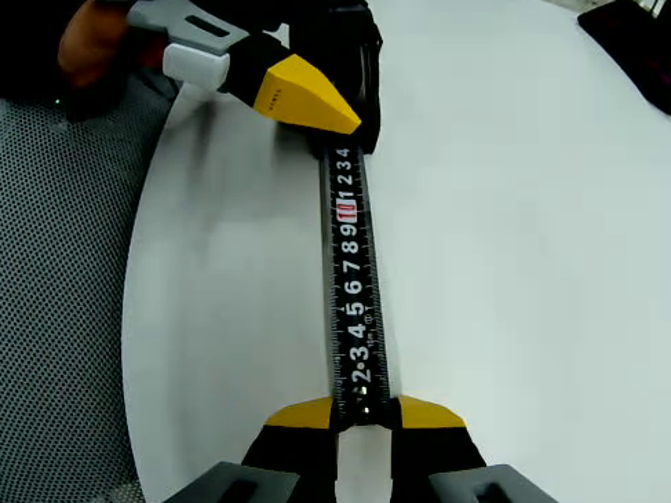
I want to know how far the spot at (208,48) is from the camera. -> 9.9 cm, roughly.
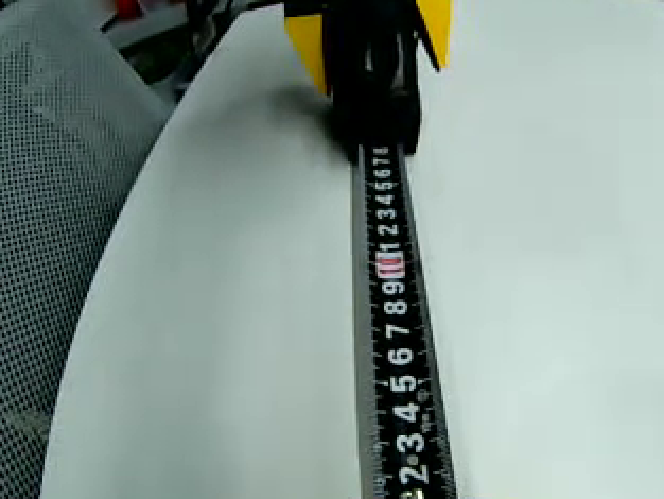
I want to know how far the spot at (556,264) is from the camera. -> 17.1 cm, roughly.
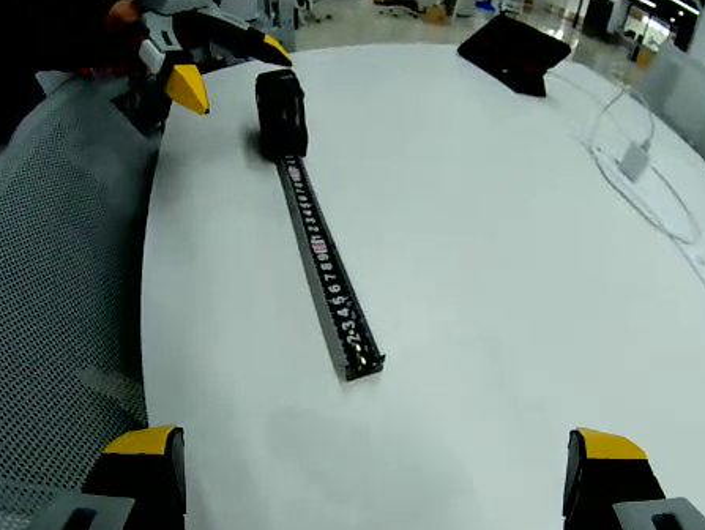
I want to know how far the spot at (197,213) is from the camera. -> 29.2 cm, roughly.
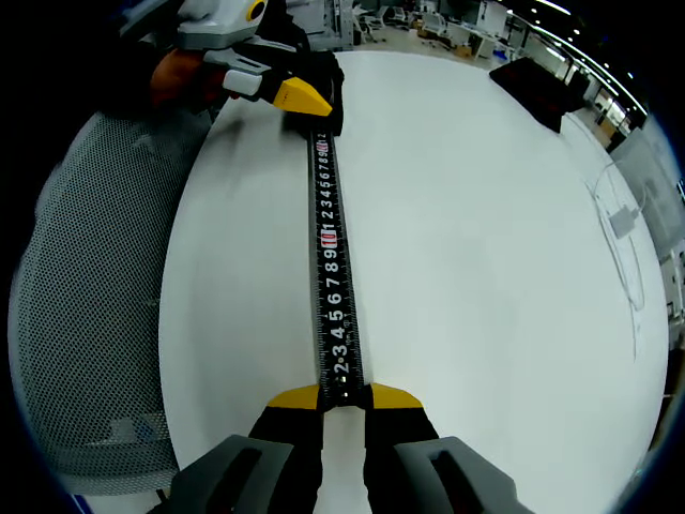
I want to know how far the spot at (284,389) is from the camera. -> 12.7 cm, roughly.
